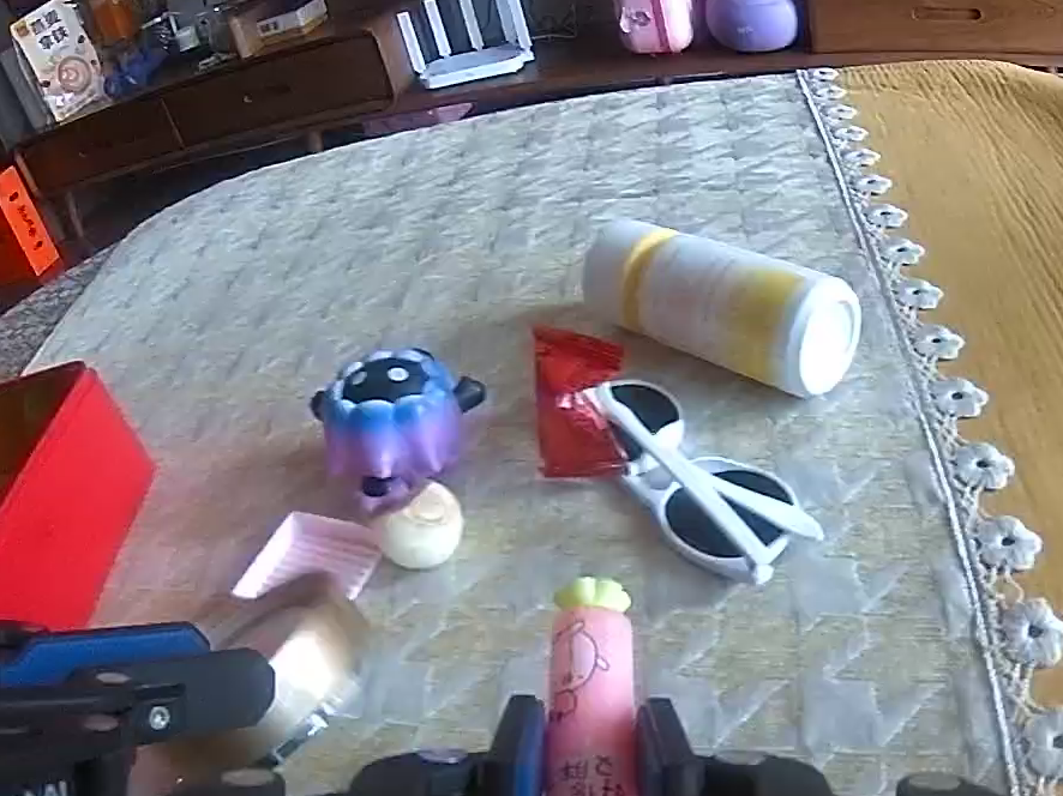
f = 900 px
If you nudge a selection box from the toy to the pink tube on this image using arrow keys, do you press right or left?
right
If the camera were focused on the toy, would switching to the pink tube mean focusing farther away?
no
Moving the toy and the pink tube only sideways so that one eclipses the other as seen from the camera, which gets eclipsed, the toy or the pink tube?
the toy
The arm sets a ruler down so it separates the pink tube from the toy. Which side of the ruler is the toy on in the image, left or right?
left
Which side should I shove the box at pixel (42, 456) from, left or right, so it slides out of the frame across the more distant side edge?
left
If this photo were rotated 90 degrees counterclockwise, would the box at pixel (42, 456) end up nearer the bottom or top?
bottom
